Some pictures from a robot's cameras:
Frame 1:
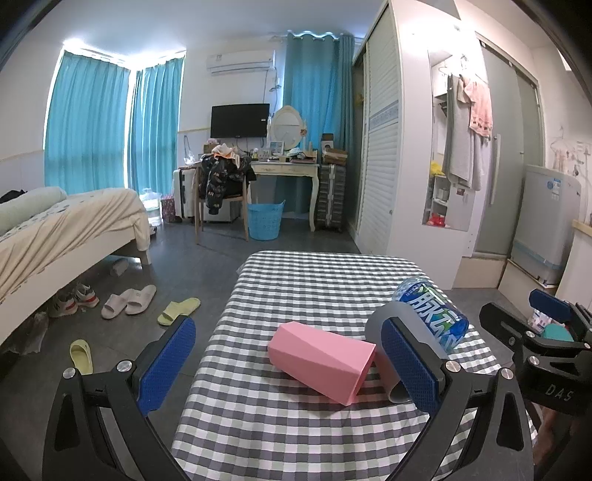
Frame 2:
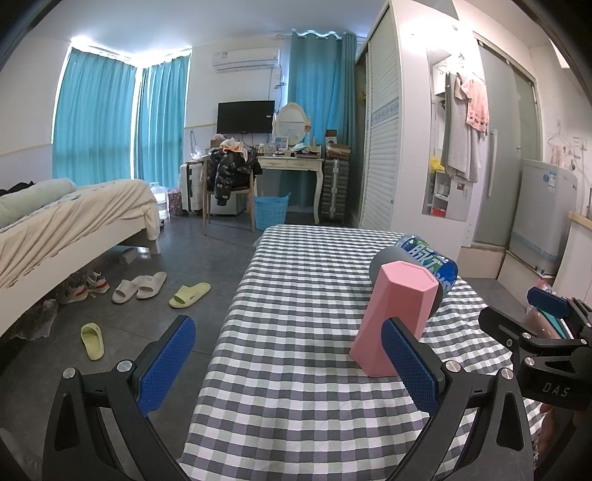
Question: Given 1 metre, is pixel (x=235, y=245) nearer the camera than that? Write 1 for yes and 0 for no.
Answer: 0

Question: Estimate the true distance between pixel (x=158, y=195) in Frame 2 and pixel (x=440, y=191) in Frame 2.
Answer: Looks like 2.82 metres.

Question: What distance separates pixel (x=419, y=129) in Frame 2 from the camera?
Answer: Close to 1.01 metres.

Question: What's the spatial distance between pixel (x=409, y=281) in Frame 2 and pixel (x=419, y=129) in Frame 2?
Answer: Best guess: 1.31 metres.

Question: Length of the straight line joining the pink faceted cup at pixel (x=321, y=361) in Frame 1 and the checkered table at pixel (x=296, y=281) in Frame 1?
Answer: Straight line: 0.23 metres.

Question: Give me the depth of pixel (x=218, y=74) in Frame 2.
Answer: It's 2.21 metres away.

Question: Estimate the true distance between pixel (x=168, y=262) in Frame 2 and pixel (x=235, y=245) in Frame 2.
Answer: Best guess: 0.56 metres.

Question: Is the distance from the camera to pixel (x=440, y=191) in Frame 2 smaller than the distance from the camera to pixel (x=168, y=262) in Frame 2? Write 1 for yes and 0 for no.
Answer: 1

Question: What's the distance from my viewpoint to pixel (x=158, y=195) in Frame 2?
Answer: 2.38 metres.

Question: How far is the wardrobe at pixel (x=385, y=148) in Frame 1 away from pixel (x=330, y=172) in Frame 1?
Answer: Best guess: 0.89 metres.

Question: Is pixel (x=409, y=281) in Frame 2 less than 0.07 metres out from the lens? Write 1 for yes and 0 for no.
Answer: 0

